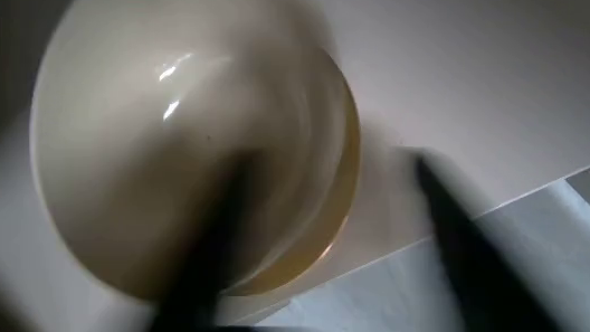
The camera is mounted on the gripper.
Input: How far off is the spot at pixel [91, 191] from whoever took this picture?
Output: 15.7cm
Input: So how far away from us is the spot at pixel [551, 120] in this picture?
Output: 15.3cm
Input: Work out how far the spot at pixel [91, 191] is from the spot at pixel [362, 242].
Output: 13.1cm
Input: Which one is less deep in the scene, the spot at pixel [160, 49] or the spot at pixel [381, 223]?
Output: the spot at pixel [160, 49]
